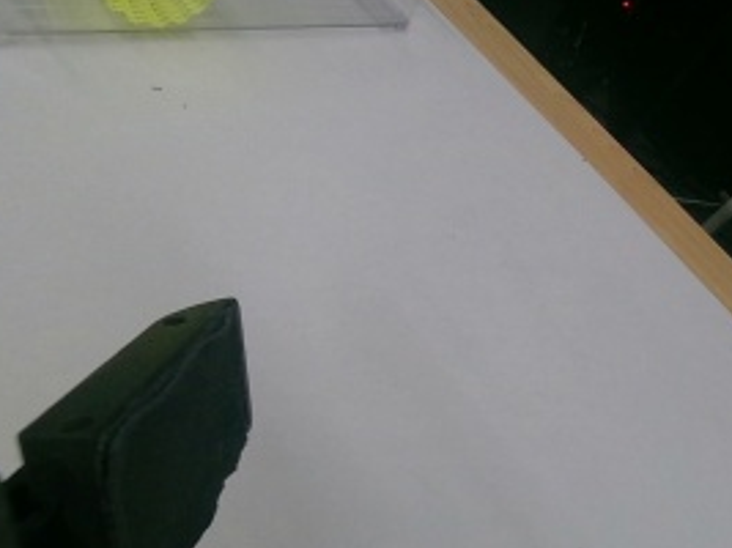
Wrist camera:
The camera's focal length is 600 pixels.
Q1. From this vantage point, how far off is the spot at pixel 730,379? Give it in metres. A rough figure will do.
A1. 0.31 metres.

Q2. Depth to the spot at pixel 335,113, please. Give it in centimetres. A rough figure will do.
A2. 33 centimetres.

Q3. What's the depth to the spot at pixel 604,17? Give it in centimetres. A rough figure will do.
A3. 172 centimetres.

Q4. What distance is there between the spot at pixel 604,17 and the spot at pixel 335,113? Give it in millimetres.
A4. 1713 millimetres.

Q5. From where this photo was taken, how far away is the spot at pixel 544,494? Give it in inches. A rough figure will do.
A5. 9 inches.

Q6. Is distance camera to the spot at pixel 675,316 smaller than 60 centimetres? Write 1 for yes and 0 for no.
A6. 1

